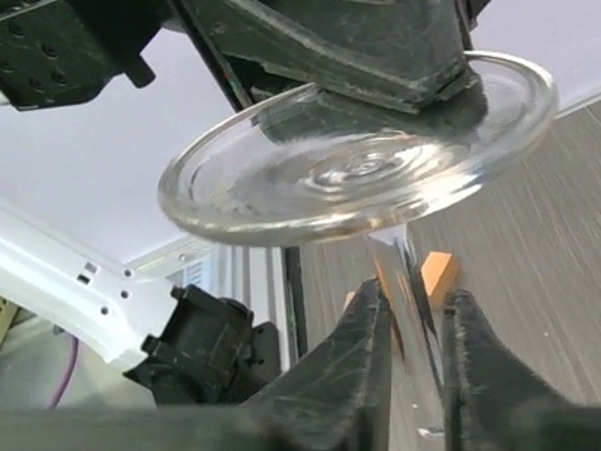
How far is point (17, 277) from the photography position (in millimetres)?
480

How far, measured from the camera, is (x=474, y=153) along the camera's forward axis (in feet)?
0.33

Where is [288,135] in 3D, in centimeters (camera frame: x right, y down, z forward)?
(-0.2, -1.8, 13.4)

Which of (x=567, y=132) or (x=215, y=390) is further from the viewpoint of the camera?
(x=567, y=132)

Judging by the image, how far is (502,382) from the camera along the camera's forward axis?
8.4 cm

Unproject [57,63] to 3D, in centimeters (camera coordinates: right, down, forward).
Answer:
(-9.8, -6.7, 29.3)

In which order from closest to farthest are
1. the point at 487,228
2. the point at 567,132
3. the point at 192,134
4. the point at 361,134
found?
the point at 361,134 → the point at 487,228 → the point at 567,132 → the point at 192,134

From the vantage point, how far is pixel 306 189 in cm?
11.2

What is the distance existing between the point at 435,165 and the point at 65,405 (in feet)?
2.43

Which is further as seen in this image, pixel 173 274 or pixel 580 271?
pixel 173 274

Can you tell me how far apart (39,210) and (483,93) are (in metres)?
0.80

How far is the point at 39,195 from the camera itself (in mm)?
823

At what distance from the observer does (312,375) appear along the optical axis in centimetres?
9.3

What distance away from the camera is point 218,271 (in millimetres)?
799

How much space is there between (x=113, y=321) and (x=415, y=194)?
43.4 centimetres

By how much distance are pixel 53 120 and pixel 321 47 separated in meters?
0.68

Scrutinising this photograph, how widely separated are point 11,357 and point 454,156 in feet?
2.91

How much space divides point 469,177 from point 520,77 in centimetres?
2.7

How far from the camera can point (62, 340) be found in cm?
85.8

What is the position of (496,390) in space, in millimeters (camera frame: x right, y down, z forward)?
(26, 22, 82)

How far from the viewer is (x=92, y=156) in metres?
0.79

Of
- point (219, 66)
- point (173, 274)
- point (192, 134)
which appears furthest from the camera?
point (173, 274)

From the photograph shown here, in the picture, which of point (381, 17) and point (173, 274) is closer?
point (381, 17)
